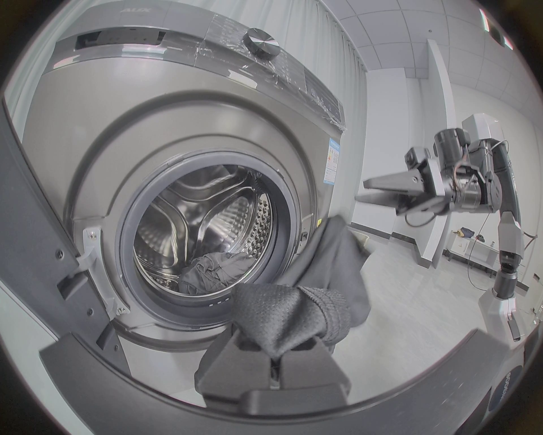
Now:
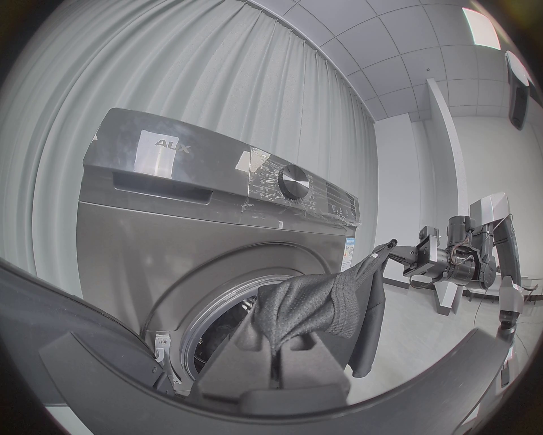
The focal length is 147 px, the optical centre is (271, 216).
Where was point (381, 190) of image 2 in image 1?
[368, 138]
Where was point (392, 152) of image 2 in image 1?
[383, 101]
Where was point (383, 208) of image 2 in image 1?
[368, 156]
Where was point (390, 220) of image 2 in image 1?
[374, 169]
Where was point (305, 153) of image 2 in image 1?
hidden
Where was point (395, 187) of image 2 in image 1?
[383, 137]
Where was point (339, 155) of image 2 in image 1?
hidden
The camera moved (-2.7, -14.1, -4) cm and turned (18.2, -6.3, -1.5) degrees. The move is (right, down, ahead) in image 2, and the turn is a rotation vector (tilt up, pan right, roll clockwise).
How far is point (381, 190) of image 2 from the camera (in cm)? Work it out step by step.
Match in image 1: (368, 138)
Lens distortion: too large to triangulate
Depth by eye ≈ 206.6 cm
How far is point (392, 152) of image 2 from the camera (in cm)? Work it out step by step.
Match in image 1: (383, 101)
Lens distortion: too large to triangulate
Depth by eye ≈ 194.4 cm
